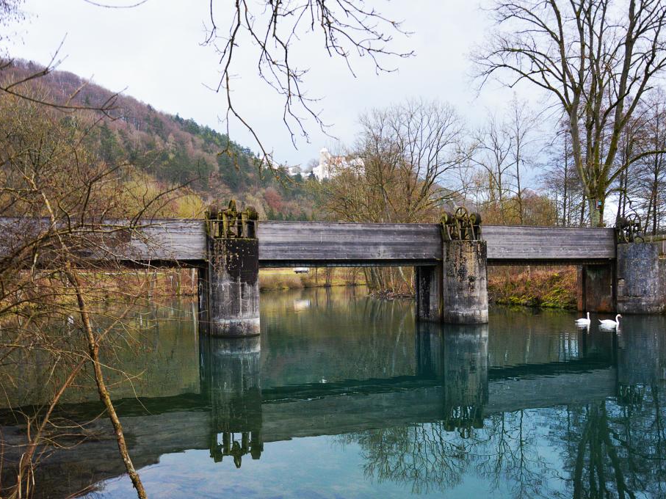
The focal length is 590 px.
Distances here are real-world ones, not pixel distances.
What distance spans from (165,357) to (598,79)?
1832 centimetres

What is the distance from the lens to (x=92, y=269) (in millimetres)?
4219

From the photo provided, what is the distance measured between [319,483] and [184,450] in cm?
193

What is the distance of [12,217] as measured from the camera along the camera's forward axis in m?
4.69

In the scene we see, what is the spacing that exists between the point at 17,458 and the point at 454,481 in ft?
15.2

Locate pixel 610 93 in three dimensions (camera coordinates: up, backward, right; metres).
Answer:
(6.19, -23.54, 11.01)

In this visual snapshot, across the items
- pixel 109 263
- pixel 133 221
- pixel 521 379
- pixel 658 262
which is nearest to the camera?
pixel 133 221

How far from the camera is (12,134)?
8.04 meters

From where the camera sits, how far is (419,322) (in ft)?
66.2

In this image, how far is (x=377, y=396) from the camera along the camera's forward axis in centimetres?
994

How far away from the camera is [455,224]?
1854 centimetres

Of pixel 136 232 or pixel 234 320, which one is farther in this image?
pixel 234 320

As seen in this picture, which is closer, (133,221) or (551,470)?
(133,221)

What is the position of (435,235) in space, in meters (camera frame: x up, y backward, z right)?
(0.43, -18.76, 3.23)

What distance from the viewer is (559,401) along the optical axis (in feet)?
30.8

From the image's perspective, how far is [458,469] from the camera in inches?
251

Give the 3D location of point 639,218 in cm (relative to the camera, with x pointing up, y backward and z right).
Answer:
(112, -2130, 1100)

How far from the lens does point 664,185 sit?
2685 cm

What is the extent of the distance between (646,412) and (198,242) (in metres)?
11.3

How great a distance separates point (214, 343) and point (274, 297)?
19852 millimetres

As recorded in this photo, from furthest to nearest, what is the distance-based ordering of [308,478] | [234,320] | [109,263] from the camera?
[234,320], [308,478], [109,263]

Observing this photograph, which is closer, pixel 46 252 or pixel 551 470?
pixel 46 252

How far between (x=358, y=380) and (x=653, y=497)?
21.0ft
